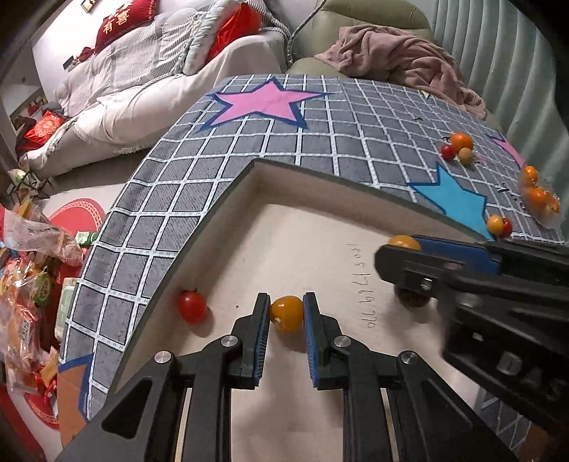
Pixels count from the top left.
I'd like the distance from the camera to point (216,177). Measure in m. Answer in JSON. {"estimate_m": 0.209}
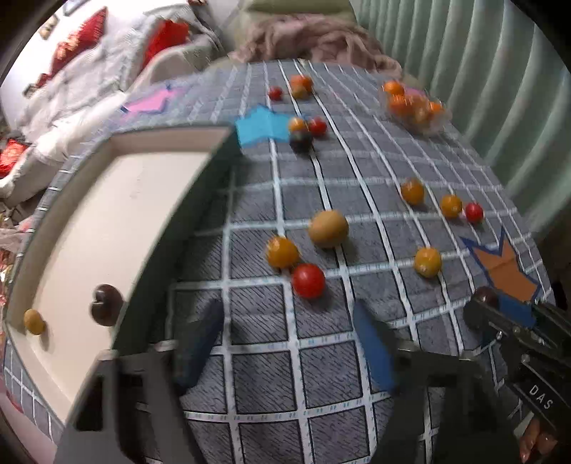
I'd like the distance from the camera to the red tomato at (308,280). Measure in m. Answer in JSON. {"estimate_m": 0.124}
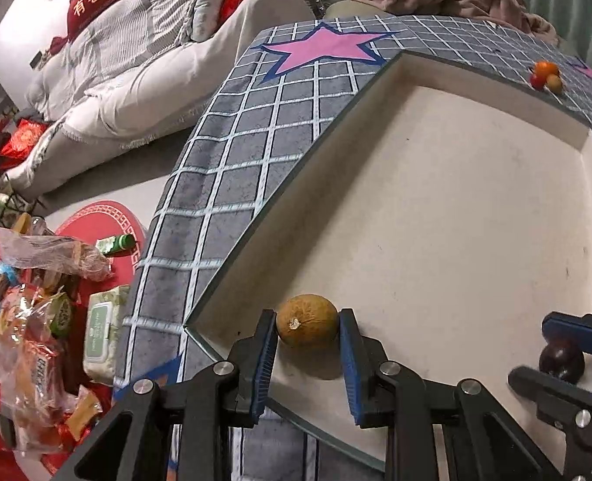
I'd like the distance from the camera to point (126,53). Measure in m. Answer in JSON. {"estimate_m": 1.083}
